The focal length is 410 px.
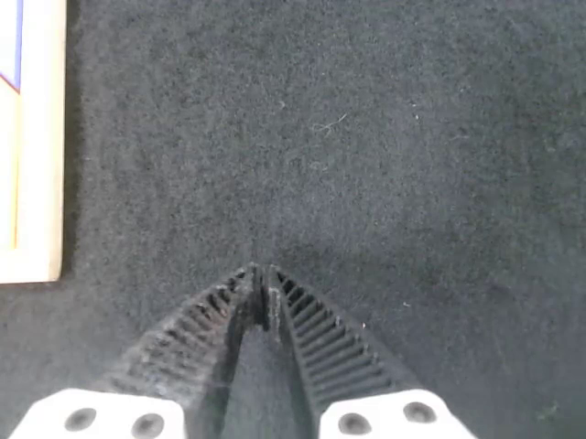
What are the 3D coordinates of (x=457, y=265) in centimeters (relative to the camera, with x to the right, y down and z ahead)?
(5.7, 1.8, 14.1)

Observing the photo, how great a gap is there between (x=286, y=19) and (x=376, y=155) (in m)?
0.06

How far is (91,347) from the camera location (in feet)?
0.44

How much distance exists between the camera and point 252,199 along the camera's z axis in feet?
0.46

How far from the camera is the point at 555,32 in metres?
0.15

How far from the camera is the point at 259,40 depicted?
145 mm

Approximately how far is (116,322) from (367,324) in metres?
0.08

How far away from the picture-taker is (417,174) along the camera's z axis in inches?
5.63

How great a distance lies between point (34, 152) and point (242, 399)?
10.4cm

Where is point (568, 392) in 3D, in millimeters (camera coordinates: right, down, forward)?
(94, 60, 138)

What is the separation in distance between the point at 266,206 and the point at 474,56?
0.09m

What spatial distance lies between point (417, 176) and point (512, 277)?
0.05 m

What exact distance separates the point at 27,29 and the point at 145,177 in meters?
0.06

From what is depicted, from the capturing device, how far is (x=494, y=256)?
141mm

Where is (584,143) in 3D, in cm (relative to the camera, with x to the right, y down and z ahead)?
(10.4, -2.5, 14.6)

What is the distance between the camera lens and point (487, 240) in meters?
0.14

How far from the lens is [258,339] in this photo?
136 mm

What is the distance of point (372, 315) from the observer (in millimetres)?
138
